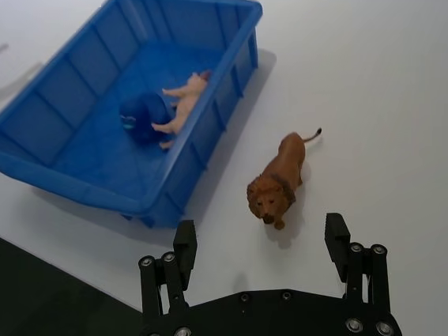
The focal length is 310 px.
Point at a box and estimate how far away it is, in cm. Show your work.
Location: (189, 0)
Opposite edges: (58, 52), (222, 134)
Size in pixels = √((222 − 58)² + (134 − 52)²) = 183 px
Actual size ≈ 18.2 cm
Depth = focal length × actual size / size in pixels = 310 × 18.2 / 183 = 30.8 cm
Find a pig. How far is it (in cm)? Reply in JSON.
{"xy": [182, 99], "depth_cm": 31.0}
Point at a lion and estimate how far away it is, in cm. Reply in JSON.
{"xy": [277, 177], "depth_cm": 22.1}
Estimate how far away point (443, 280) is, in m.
0.229
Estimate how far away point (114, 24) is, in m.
0.354
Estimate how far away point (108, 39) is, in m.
0.351
